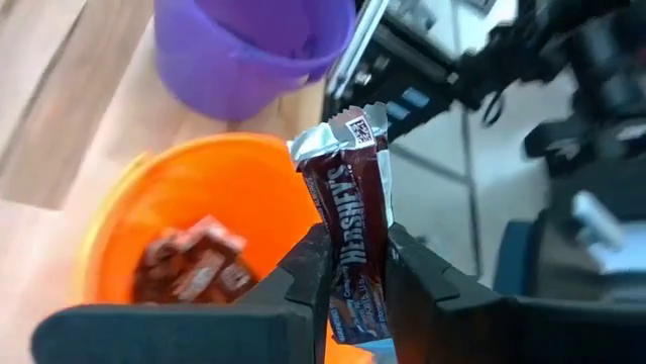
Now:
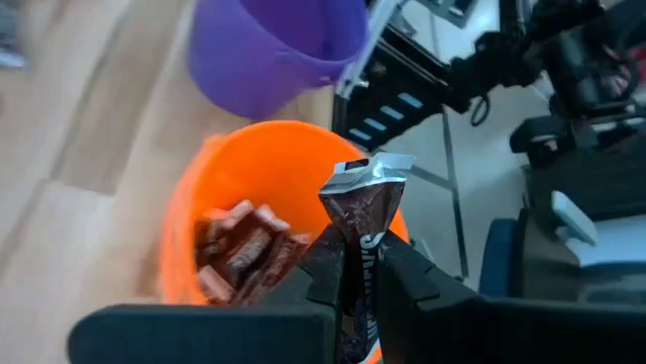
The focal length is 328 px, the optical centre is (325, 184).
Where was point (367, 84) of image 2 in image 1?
[368, 79]
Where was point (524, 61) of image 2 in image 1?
[541, 56]
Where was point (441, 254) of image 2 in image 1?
[455, 253]
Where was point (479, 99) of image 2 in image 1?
[494, 96]
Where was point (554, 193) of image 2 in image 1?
[576, 195]
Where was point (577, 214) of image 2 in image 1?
[604, 217]
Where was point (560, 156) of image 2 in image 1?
[581, 162]
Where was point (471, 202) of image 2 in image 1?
[488, 201]
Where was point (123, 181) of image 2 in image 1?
[72, 194]
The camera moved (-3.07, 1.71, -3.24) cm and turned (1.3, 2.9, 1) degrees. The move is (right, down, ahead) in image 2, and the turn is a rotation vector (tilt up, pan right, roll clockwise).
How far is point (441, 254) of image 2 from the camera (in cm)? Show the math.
Match in image 1: (455, 253)
Lens distortion: small
Without the rotation = (455, 253) rotated by (-1.3, -2.9, -1) degrees = (438, 257)
Disparity in x = 438 - 441 = -3 px, too small to triangulate
Estimated depth: about 185.7 cm
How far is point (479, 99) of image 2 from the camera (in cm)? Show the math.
Match in image 1: (494, 96)
Lens distortion: small
Without the rotation = (494, 96) rotated by (-1.3, -2.9, -1) degrees = (471, 103)
Disparity in x = 471 - 479 = -8 px, too small to triangulate
Estimated depth: about 59.4 cm
